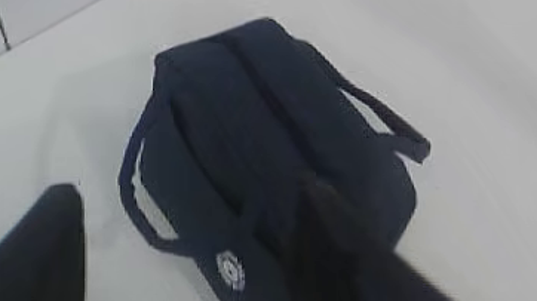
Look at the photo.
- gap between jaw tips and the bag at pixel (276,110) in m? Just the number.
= 0.413
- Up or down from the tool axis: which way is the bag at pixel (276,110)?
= down
